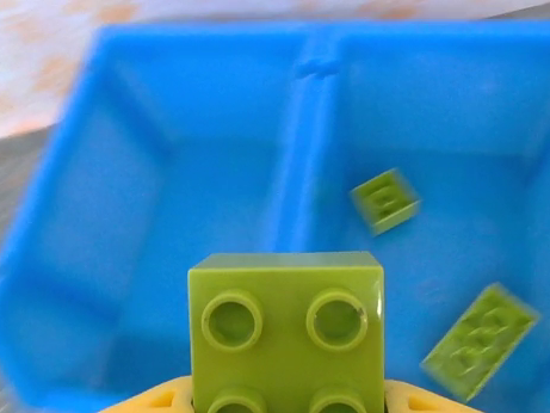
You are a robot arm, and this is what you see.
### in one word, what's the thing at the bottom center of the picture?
brick

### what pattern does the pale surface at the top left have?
blurry orange-tan blotches

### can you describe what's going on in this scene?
a gripper with yellow fingers is holding a green toy brick above a blue tray split into two compartments. the left compartment looks empty, while the right one has two more green bricks in it. the background is a bit blurry, with a pale patterned surface behind the tray.

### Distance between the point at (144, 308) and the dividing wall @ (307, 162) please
7.0 in.

